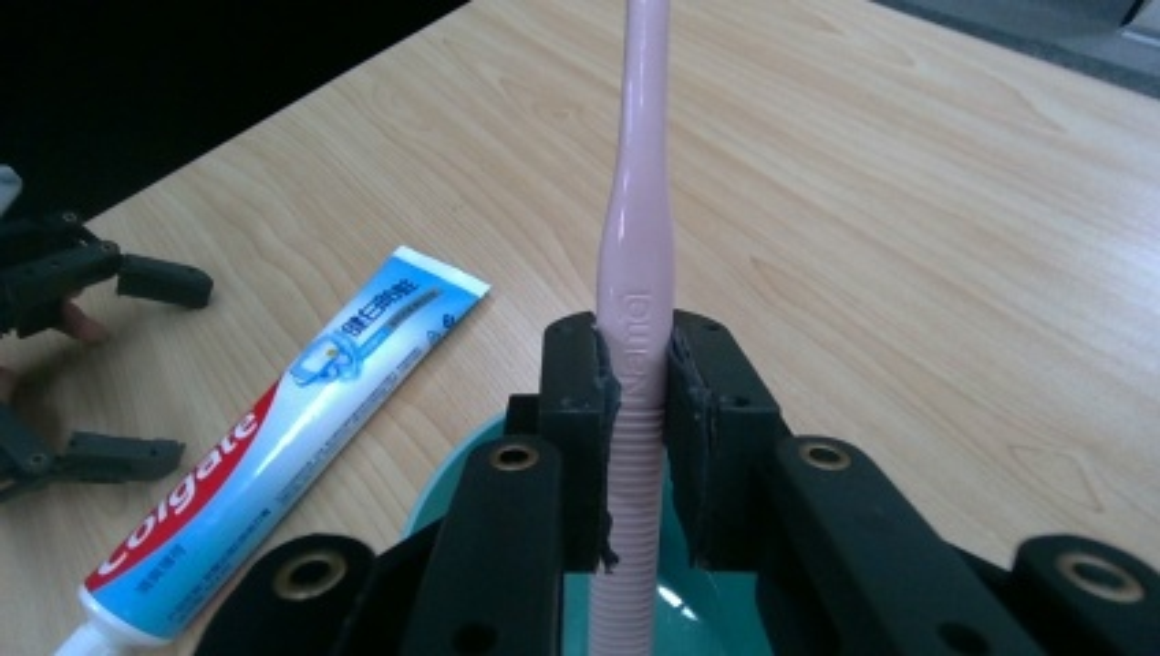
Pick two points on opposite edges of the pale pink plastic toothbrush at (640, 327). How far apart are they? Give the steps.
Actual span ~ 1.1 cm
Endpoints: (596, 327), (667, 328)
Span in pixels = sqrt((667 - 596)**2 + (328 - 327)**2) = 71 px
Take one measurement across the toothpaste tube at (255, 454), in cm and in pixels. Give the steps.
Actual span ~ 3.7 cm
Endpoints: (230, 431), (299, 494)
Span in pixels = sqrt((299 - 230)**2 + (494 - 431)**2) = 93 px
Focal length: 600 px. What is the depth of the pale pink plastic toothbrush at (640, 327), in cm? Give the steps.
Distance = focal length * actual span / span in pixels = 600 * 1.1 / 71 = 9.3 cm
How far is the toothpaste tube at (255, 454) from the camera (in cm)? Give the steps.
Distance = focal length * actual span / span in pixels = 600 * 3.7 / 93 = 23.9 cm
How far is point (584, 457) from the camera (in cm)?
7.7
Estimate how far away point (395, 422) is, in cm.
26.4
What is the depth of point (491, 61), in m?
0.40
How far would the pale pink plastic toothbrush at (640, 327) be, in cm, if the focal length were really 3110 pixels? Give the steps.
Distance = focal length * actual span / span in pixels = 3110 * 1.1 / 71 = 48.2 cm
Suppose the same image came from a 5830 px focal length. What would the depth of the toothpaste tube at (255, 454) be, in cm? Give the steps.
Distance = focal length * actual span / span in pixels = 5830 * 3.7 / 93 = 231.9 cm
